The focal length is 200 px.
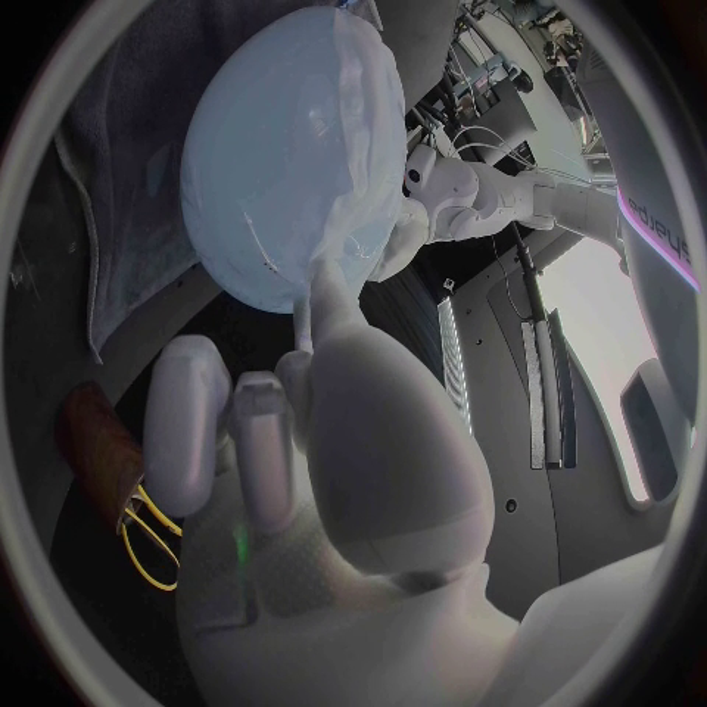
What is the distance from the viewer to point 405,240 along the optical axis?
0.826ft

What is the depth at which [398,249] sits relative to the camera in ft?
0.852
